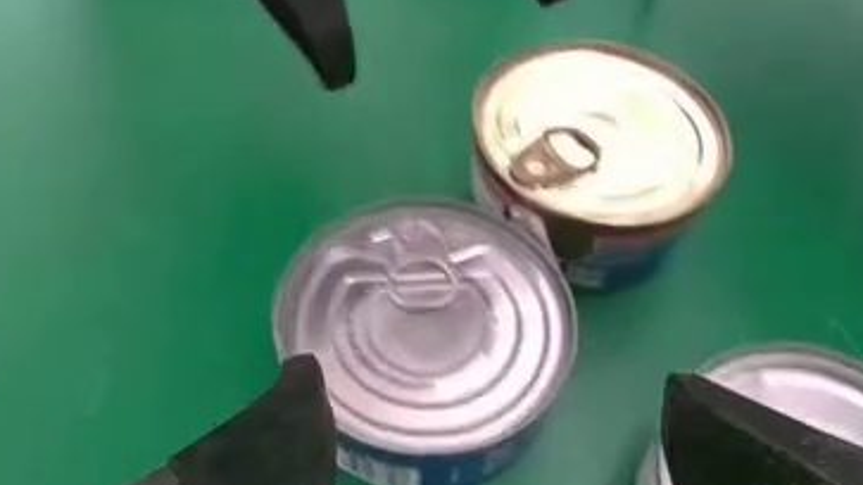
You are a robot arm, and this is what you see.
<question>Question for the scene: gripper goes 3 inches ahead in its facing direction — is the tin at pixel (421, 303) still beyond it? True or false?</question>
<answer>true</answer>
<question>would 2 inches of forward travel leave the gripper short of the silver-lidded can at pixel (797, 379)
True or false?</question>
<answer>true</answer>
<question>In order to align with the silver-lidded can at pixel (797, 379), should the arm translate left or right?</question>
<answer>It's right for the silver-lidded can at pixel (797, 379).</answer>
<question>Sideways move to line up with the tin at pixel (421, 303), please.</question>
<answer>Probably 0.6 inches left.</answer>
